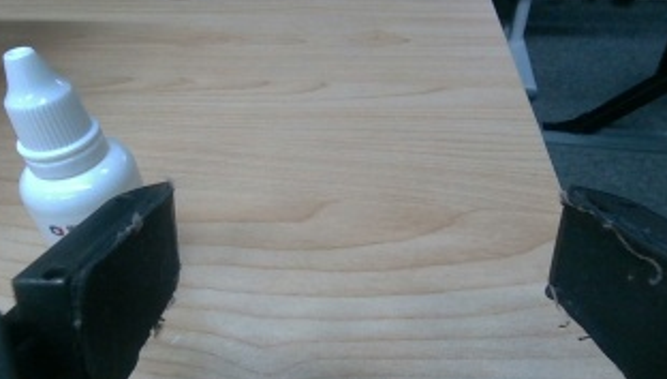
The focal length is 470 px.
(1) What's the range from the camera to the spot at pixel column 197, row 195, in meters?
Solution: 0.194 meters
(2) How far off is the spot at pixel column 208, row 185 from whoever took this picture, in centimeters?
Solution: 19.8 centimeters
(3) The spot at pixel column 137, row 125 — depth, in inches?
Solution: 9.3 inches
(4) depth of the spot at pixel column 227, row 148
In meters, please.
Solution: 0.218 meters
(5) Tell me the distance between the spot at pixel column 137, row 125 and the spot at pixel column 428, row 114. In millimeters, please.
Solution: 149 millimeters
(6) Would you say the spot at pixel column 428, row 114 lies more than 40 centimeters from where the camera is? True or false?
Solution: false
